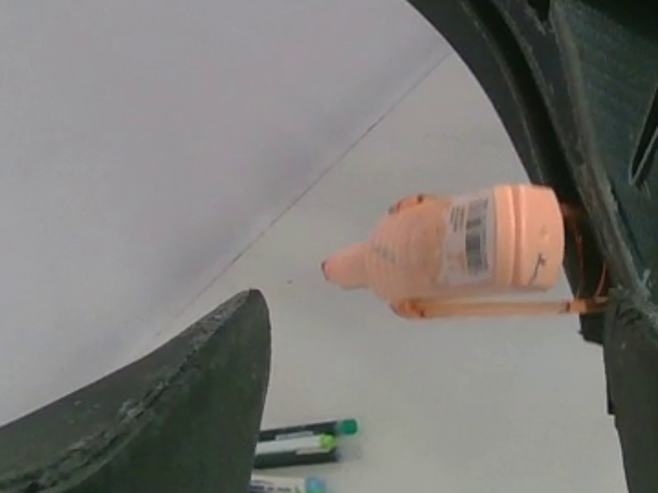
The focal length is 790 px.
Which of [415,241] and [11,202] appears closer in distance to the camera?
[415,241]

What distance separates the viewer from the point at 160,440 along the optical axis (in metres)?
0.096

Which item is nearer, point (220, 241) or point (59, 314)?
point (59, 314)

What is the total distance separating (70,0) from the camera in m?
0.674

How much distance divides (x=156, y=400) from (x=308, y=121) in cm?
72.7

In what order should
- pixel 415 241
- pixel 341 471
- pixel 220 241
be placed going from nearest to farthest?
1. pixel 415 241
2. pixel 341 471
3. pixel 220 241

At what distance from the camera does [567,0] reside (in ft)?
0.582

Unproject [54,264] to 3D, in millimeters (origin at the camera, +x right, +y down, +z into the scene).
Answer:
(-225, 14, 697)

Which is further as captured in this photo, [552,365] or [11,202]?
[11,202]

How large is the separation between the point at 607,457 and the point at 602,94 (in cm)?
27.0

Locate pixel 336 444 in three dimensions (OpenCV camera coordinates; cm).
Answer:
(0.7, 12.3, 50.1)

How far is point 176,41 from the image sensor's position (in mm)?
726

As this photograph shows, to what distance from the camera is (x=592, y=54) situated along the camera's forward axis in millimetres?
178

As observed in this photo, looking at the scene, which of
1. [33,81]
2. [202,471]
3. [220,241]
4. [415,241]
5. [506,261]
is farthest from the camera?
[220,241]

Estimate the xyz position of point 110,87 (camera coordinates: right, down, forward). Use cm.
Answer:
(-18.2, -13.7, 70.0)

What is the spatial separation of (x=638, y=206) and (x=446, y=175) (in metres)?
0.513

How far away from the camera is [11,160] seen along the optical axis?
0.668 m

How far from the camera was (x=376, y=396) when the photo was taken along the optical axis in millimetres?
520

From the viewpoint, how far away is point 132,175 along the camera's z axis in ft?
2.365

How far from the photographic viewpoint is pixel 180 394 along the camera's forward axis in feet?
0.336

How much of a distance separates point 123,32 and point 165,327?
0.868 ft

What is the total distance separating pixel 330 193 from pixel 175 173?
0.470 feet

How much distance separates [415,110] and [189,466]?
28.61 inches
